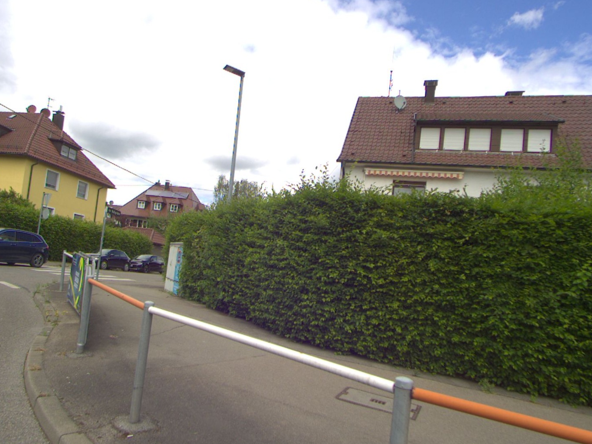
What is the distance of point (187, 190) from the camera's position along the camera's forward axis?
6376 centimetres

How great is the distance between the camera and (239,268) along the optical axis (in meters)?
8.99

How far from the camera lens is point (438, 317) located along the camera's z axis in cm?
642

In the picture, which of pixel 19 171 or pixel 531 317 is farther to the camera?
pixel 19 171

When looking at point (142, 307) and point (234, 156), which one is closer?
point (142, 307)

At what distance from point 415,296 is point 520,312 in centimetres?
132

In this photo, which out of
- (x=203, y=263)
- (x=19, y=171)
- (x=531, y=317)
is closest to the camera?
(x=531, y=317)

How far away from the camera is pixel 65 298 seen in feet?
29.8

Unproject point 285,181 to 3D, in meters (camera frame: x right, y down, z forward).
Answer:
(-0.20, -0.70, 7.88)

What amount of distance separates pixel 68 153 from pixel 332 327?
1398 inches

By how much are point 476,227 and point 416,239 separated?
81 cm

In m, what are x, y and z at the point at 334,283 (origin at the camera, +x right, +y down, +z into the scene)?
(0.61, 0.94, 6.94)

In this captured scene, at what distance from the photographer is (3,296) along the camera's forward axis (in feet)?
29.0

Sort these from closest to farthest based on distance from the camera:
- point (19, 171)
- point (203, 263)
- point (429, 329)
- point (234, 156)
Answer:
point (429, 329) < point (203, 263) < point (234, 156) < point (19, 171)

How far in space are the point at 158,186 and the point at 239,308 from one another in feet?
195

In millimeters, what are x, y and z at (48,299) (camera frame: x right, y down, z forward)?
(-5077, 1531, 8277)

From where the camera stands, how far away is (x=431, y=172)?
744 inches

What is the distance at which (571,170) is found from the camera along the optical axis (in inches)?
362

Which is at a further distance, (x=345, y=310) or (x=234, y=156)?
(x=234, y=156)

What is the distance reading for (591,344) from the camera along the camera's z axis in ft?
18.7

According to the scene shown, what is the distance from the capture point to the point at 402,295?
6610 millimetres

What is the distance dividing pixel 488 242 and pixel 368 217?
1700mm

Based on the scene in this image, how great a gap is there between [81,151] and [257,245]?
3412 cm
